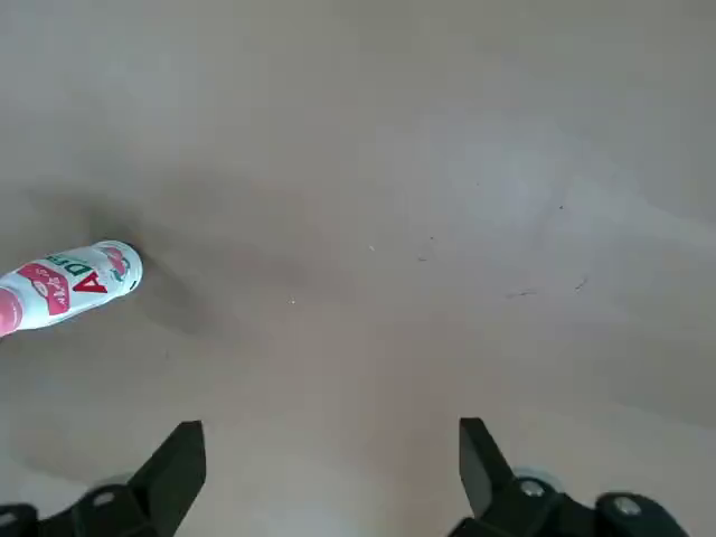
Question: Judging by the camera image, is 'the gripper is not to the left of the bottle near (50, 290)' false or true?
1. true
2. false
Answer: 1. true

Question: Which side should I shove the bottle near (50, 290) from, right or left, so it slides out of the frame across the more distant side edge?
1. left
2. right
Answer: 1. left

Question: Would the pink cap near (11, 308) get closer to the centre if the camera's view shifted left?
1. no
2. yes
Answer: 2. yes

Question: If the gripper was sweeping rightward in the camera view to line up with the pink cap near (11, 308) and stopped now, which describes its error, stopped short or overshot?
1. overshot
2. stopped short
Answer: 1. overshot

